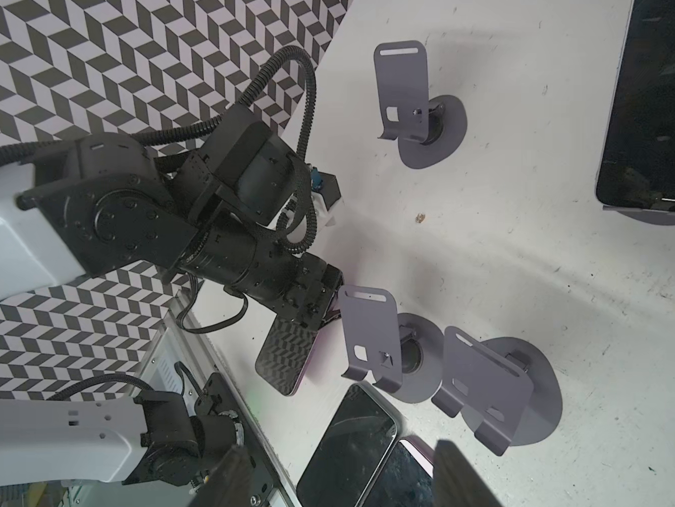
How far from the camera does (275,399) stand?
1.372ft

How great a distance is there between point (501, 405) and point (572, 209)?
0.18m

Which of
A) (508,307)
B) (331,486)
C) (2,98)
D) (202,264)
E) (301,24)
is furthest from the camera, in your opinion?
(301,24)

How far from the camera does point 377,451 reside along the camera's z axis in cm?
32.9

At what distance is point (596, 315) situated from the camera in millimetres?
275

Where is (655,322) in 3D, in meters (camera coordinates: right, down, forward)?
(0.227, 0.047, 0.256)

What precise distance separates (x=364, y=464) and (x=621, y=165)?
310 mm

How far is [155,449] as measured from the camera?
330 millimetres

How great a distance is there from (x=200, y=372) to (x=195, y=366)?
0.056 feet

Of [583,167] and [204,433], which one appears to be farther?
[204,433]

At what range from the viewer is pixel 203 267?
25.7 cm

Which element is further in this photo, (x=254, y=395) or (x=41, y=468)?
(x=254, y=395)

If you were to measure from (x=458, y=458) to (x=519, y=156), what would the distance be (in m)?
0.34

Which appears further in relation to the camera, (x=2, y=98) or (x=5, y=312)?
(x=5, y=312)

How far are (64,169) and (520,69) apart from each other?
0.41m

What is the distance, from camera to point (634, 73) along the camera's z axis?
0.688ft

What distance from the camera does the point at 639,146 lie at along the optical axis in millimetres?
223

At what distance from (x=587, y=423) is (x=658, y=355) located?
0.213 feet

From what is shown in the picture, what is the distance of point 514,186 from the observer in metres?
0.34

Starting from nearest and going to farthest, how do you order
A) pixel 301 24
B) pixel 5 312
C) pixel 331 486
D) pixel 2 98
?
pixel 331 486 < pixel 2 98 < pixel 5 312 < pixel 301 24

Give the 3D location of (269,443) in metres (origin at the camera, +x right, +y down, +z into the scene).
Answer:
(-0.085, 0.221, 0.406)

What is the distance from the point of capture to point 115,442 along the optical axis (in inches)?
12.02

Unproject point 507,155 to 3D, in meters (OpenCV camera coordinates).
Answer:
(0.167, -0.089, 0.353)
